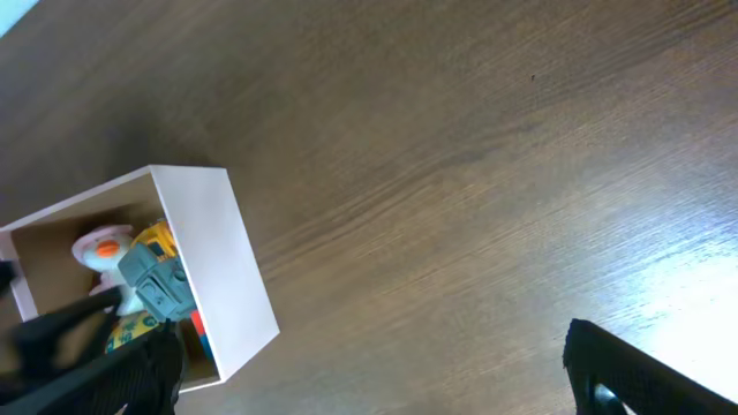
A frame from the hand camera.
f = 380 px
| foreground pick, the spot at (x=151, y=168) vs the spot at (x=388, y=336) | spot at (x=151, y=168) |
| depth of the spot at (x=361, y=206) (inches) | 15 |
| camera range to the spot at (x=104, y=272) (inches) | 15 |
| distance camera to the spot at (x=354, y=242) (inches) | 15 |
